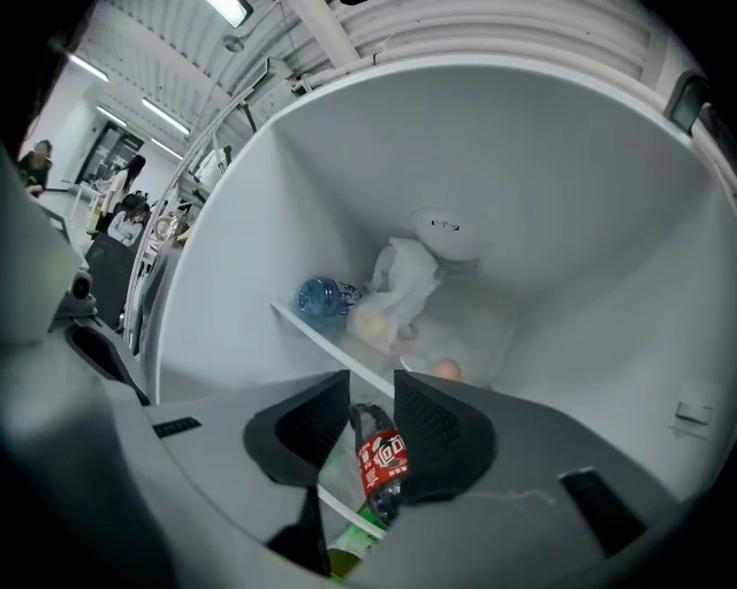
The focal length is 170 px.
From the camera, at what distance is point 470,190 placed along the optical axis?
140mm

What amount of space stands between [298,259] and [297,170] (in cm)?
14.2

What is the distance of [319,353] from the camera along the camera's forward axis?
433 mm

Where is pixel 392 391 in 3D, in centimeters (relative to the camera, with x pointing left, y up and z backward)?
(-2.2, -9.8, -15.8)

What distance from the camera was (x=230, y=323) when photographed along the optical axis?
0.714ft

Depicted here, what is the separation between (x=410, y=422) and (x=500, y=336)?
37.6cm

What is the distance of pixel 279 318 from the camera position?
29.2cm

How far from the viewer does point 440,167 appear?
0.134 m

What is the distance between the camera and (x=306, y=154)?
0.192 m

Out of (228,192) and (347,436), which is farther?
(347,436)

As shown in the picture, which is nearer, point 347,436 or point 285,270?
point 285,270

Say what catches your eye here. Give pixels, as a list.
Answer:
- pale brown egg (446, 369)

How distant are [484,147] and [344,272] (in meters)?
0.343

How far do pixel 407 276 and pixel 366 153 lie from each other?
0.176 meters

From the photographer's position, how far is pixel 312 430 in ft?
0.215

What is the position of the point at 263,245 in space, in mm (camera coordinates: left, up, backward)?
(153, 68, -223)

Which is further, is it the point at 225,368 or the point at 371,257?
the point at 371,257

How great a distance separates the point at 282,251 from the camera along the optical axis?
252 mm
